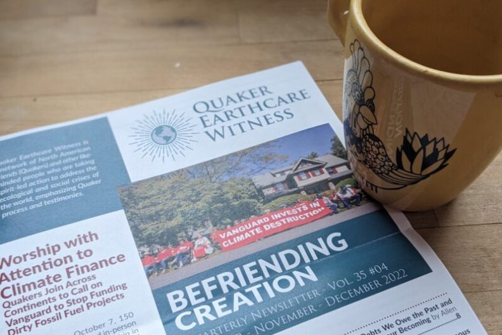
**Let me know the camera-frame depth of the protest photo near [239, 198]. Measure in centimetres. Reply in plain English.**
The protest photo near [239, 198] is at a depth of 44 cm.

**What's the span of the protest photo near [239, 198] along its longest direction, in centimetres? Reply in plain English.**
End to end, the protest photo near [239, 198] spans about 12 cm.

